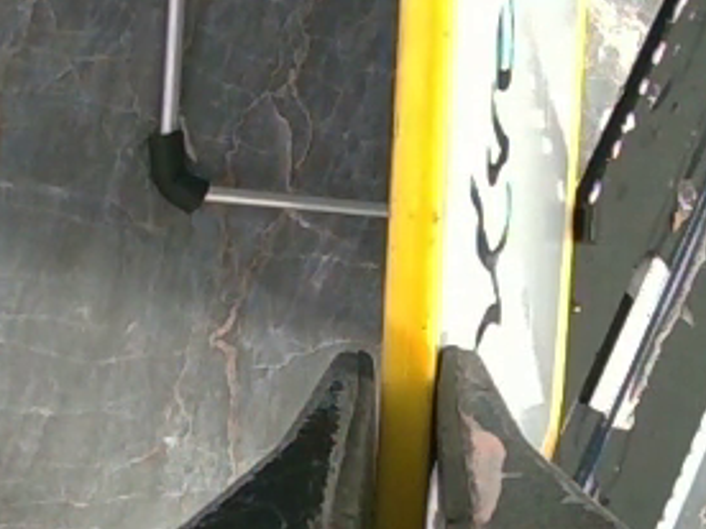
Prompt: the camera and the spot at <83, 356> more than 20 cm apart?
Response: Yep.

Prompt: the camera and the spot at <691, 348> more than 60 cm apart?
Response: Nope.

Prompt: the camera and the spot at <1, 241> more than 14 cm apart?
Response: Yep.

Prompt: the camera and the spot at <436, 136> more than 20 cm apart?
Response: Nope.

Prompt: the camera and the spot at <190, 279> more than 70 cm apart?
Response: Nope.

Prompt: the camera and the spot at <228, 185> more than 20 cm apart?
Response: Yep.

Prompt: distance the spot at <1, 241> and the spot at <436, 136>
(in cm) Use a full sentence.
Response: A string stretched from the spot at <1, 241> to the spot at <436, 136> would measure 21.4 cm.

